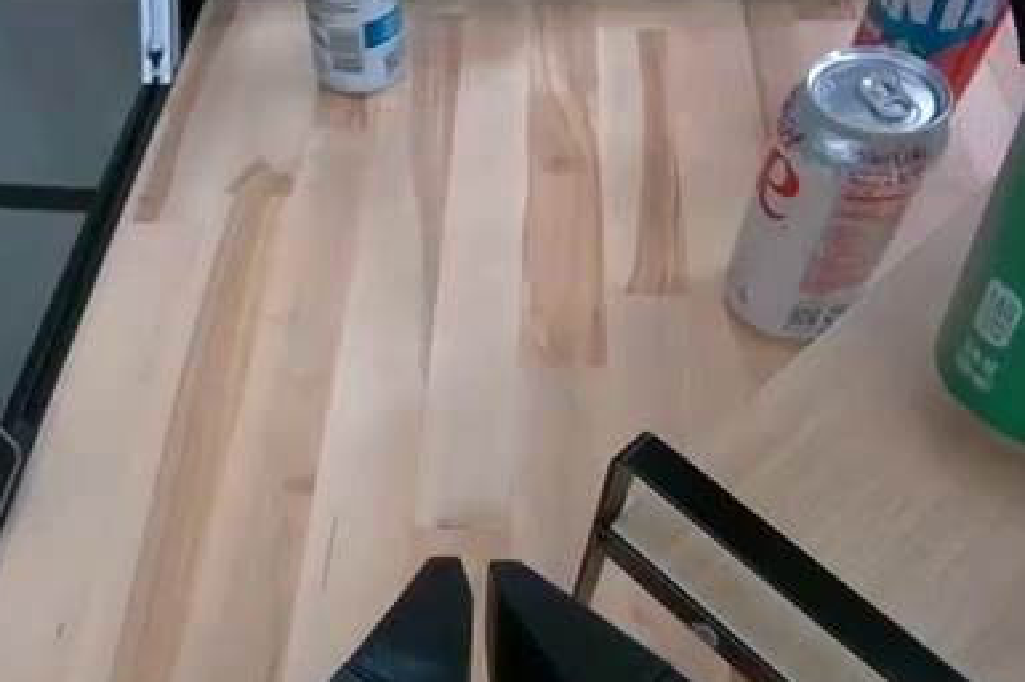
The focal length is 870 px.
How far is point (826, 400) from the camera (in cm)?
23.3
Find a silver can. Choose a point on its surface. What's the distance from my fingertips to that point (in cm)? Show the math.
Where the fingertips would meet: at (494, 602), depth ≈ 10.9 cm
Silver can: at (861, 126), depth ≈ 32.9 cm
Ahead = object depth - fingertip depth = 32.9 - 10.9 = 22.0 cm
Right of the fingertips ≈ 16.2 cm
Down from the fingertips ≈ -14.4 cm
Distance = √(ahead² + right² + down²) = √(22.0² + 16.2² + (-14.4)²) = 30.9 cm
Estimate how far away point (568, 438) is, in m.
0.40
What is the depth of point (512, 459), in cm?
39.8
